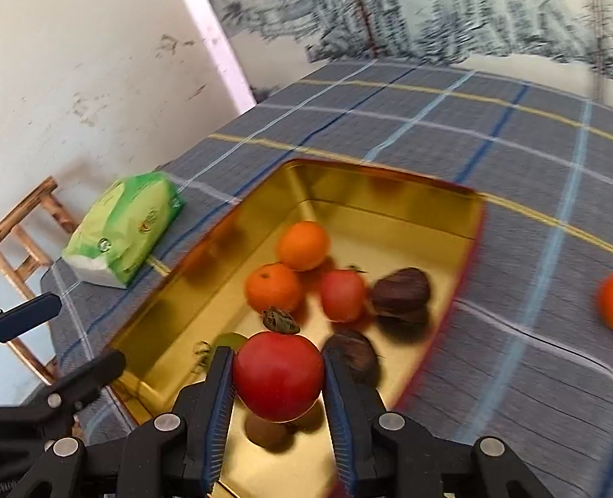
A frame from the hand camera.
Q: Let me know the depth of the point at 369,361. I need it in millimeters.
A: About 181 millimeters
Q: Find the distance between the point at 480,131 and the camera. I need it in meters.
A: About 0.346 meters
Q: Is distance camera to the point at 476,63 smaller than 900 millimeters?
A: Yes
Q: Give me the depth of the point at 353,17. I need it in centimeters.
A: About 64.1 centimeters
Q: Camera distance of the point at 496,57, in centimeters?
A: About 51.6 centimeters
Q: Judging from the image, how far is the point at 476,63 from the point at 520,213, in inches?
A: About 19.1 inches
